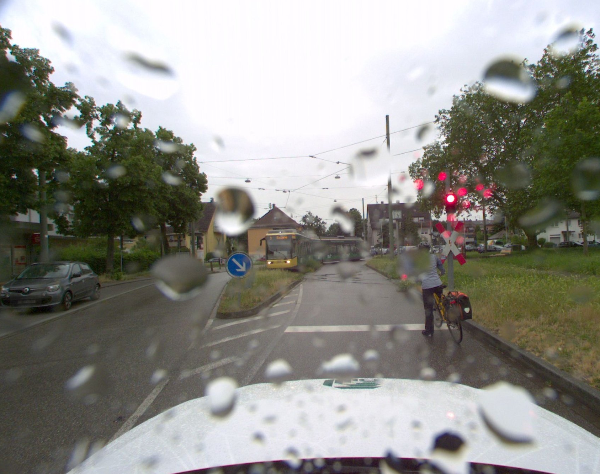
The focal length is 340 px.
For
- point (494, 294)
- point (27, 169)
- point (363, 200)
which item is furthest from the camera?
point (363, 200)

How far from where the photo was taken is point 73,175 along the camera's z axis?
75.6 feet

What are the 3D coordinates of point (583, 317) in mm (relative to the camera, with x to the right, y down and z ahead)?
(4972, 1395, 5363)

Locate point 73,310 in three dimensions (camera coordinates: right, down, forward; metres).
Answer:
(-6.97, 2.32, 11.89)

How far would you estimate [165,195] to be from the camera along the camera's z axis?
2529 centimetres

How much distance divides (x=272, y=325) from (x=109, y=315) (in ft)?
16.3

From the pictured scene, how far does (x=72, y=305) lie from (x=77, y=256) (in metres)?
18.2

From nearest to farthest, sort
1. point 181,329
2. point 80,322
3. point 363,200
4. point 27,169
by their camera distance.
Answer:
point 181,329 → point 80,322 → point 27,169 → point 363,200

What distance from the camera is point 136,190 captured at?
2350cm

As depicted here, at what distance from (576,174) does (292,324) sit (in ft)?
66.2

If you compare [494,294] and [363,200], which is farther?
[363,200]

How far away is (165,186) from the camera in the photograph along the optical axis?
24.8m

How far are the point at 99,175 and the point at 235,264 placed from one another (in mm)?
17272

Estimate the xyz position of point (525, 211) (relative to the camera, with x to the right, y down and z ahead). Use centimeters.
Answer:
(2090, -230, 2922)

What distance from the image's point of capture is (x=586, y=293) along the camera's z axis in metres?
6.08

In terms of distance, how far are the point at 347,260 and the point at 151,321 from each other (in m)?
39.5

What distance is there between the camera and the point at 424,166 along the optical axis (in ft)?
30.7

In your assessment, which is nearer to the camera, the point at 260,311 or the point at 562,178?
the point at 260,311

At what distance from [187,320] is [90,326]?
2373 millimetres

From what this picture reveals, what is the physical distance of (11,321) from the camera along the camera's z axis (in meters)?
10.2

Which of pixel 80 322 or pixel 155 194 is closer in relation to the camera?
pixel 80 322

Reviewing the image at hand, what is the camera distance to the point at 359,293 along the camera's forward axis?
1129 cm

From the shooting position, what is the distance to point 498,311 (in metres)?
6.17
